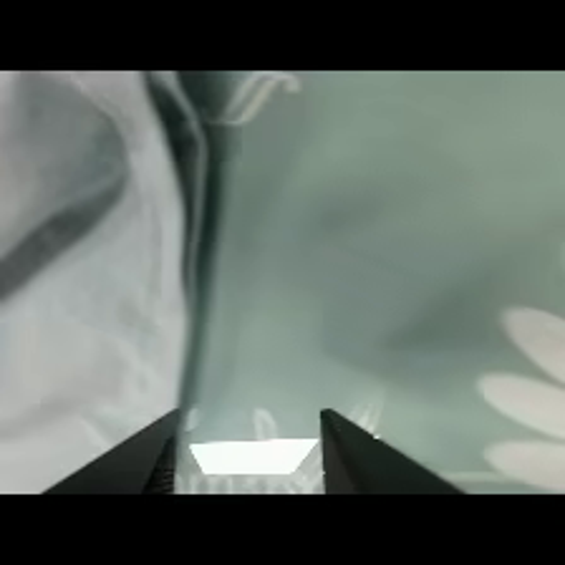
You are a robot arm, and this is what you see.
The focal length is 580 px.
Report the depth value at the point at (351, 235).

It's 15.8cm away.

Say which is more distant from the camera: the point at (422, 87) or the point at (147, 177).

The point at (147, 177) is further.

distance camera the point at (379, 324)

That's 16.7cm.

What's the camera depth reading for the point at (321, 233)?

Close to 16.2cm.

